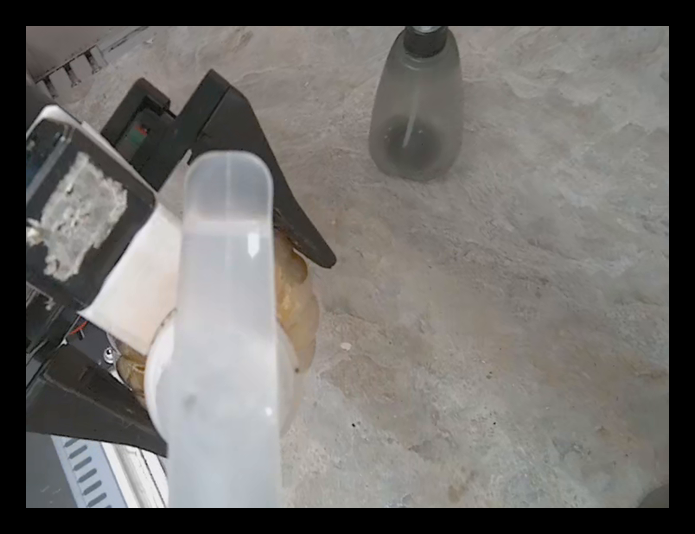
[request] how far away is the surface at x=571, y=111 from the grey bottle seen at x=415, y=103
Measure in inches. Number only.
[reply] 7
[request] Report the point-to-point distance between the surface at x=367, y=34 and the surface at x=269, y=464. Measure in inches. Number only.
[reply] 25
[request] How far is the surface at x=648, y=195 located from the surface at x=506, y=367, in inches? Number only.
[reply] 8
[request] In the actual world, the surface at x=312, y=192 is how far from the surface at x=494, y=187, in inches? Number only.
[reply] 7
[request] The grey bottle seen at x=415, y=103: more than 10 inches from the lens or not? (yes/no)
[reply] Yes
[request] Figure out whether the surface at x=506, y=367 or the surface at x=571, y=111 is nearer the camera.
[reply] surface at x=506, y=367
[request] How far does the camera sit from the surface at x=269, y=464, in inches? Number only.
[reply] 3
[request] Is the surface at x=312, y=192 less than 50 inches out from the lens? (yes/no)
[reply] Yes
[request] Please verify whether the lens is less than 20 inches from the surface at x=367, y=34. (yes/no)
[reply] No
